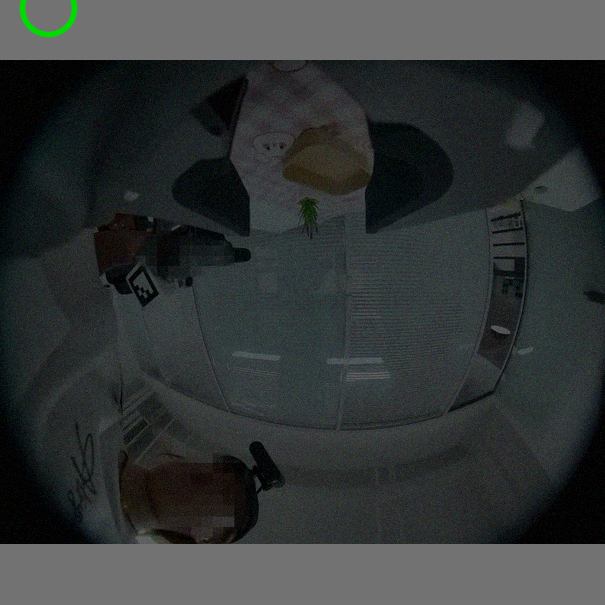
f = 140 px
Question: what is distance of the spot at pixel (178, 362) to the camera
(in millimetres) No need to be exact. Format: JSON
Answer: {"estimate_mm": 1224}

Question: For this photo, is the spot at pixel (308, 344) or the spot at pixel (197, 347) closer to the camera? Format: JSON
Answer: {"estimate": "spot at pixel (308, 344)"}

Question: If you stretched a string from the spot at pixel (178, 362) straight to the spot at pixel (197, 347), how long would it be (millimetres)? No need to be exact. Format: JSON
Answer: {"estimate_mm": 518}

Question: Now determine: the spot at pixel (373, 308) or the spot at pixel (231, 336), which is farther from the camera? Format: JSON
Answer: {"estimate": "spot at pixel (231, 336)"}

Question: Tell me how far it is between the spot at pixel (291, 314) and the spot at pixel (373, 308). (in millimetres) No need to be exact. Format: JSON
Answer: {"estimate_mm": 481}

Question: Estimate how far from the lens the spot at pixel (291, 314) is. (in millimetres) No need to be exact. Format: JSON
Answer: {"estimate_mm": 856}

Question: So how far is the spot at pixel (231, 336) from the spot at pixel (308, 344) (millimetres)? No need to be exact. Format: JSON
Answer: {"estimate_mm": 563}

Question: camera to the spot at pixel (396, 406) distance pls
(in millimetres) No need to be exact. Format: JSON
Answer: {"estimate_mm": 916}

